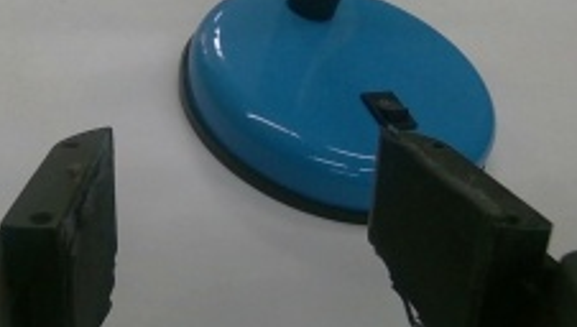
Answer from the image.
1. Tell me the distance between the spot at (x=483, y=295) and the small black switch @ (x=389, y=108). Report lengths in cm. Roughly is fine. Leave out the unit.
16
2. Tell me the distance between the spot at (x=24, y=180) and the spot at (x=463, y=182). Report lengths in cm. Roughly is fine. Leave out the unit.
16
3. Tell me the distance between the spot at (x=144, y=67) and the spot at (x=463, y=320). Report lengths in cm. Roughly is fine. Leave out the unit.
20
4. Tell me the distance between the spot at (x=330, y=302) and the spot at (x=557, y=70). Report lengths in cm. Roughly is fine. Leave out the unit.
23
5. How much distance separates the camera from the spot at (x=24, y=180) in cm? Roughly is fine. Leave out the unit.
19
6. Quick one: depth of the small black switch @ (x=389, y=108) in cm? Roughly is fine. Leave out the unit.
23
